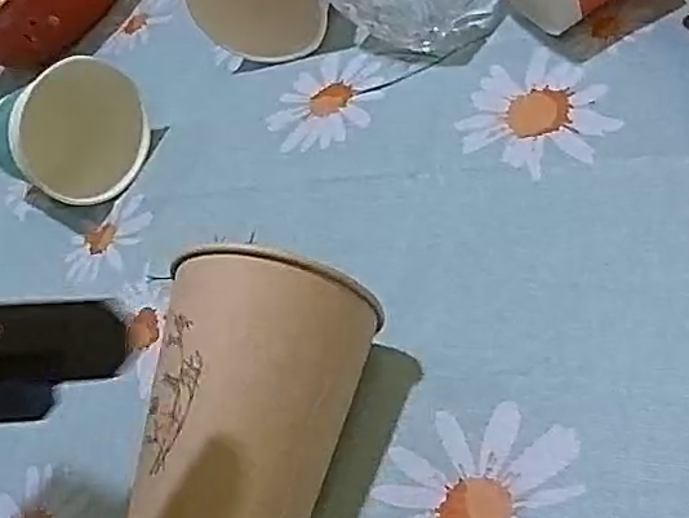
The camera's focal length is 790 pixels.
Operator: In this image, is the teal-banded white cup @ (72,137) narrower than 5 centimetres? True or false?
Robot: false
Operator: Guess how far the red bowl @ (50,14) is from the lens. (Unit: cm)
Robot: about 52.5 centimetres
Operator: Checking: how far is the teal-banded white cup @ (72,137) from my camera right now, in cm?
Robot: about 39.0 centimetres
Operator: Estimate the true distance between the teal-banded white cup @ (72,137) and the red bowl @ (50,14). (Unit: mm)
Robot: about 192 millimetres
